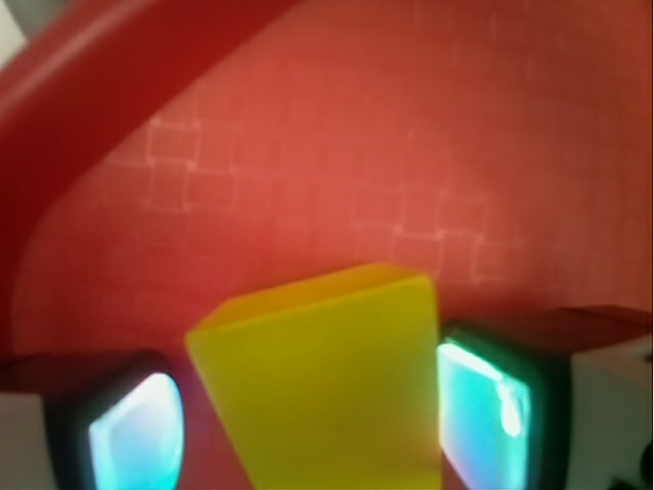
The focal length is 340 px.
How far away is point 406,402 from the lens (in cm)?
5.0

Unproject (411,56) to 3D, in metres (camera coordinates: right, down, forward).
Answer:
(0.020, -0.038, 0.065)

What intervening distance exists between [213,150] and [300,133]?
0.017 metres

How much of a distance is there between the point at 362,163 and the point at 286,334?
0.035 metres

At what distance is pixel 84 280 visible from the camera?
0.062 m

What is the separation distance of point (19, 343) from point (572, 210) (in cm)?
11.3

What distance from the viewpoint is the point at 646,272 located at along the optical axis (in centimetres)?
6.6

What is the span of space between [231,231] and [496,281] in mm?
52

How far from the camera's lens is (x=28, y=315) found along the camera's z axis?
0.061 m

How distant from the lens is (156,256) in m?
0.062

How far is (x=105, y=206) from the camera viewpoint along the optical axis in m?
0.062

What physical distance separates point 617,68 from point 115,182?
11.0 cm

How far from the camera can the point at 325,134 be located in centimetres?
6.4

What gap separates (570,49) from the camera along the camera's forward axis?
6.6cm

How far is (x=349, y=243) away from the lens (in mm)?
63

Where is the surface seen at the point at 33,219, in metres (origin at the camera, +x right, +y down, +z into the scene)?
(-0.053, -0.006, 0.061)

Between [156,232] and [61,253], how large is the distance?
0.019 meters

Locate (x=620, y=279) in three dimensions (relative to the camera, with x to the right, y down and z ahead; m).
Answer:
(0.065, 0.006, 0.065)
